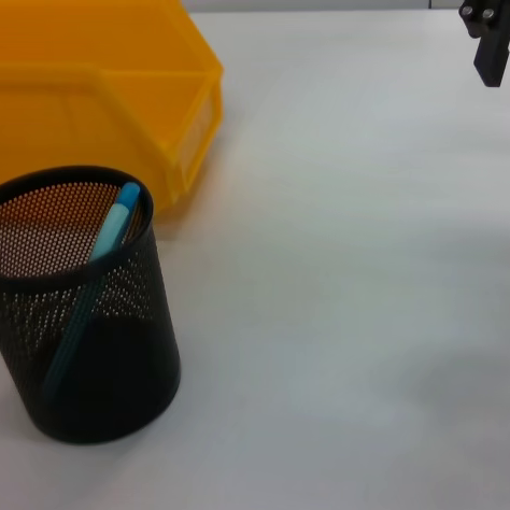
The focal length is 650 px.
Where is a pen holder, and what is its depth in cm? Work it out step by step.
Pixel: (22, 241)
Endpoints: (27, 175), (146, 423)
Apparent size = √((146 − 27)² + (423 − 175)²) = 275 px
Actual size ≈ 12.7 cm
Depth = focal length × actual size ÷ apparent size = 650 × 12.7 ÷ 275 = 30.0 cm
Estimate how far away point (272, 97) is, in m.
0.577
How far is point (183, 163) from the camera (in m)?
0.406
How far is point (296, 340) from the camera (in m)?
0.346
